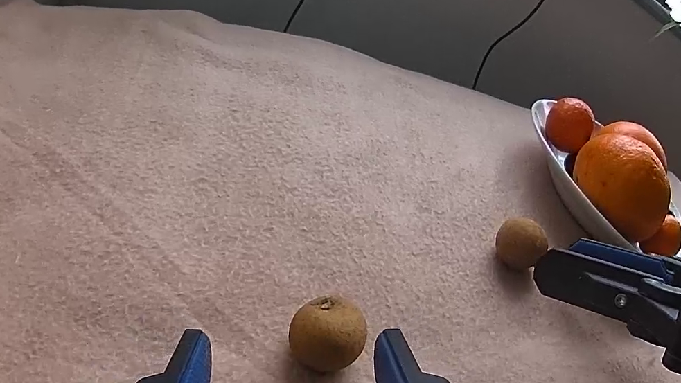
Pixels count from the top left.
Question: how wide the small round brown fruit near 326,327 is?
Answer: Something like 0.024 metres.

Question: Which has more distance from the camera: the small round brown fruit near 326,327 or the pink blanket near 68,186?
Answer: The pink blanket is the more distant one.

